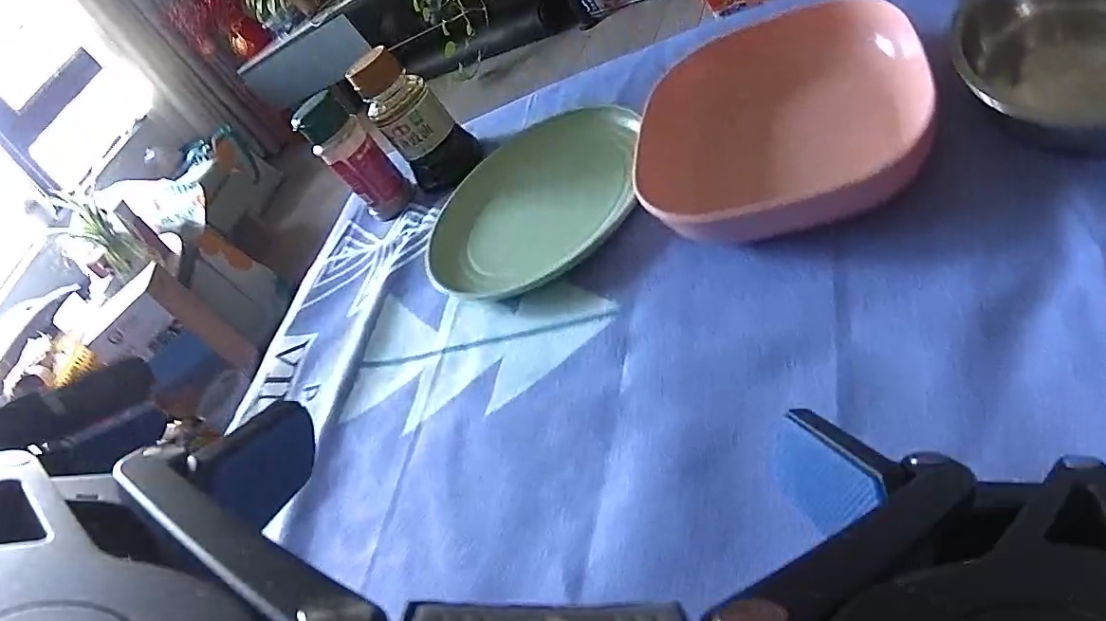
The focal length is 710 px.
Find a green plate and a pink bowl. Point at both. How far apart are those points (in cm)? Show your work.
Green plate: at (533, 207), depth ≈ 35.1 cm
Pink bowl: at (791, 113), depth ≈ 28.7 cm
Offset across the image ≈ 11.8 cm
Depth offset = 35.1 - 28.7 = 6.4 cm
Distance = sqrt(offset across the image^2 + depth offset^2) = sqrt(11.8^2 + 6.4^2) = 13.4 cm
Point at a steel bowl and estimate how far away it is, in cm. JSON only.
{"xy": [1083, 52], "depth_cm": 20.9}
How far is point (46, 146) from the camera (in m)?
1.942
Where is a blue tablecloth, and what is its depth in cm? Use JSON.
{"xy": [871, 332], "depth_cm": 19.8}
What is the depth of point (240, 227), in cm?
173.7
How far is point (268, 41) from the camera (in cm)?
210.4
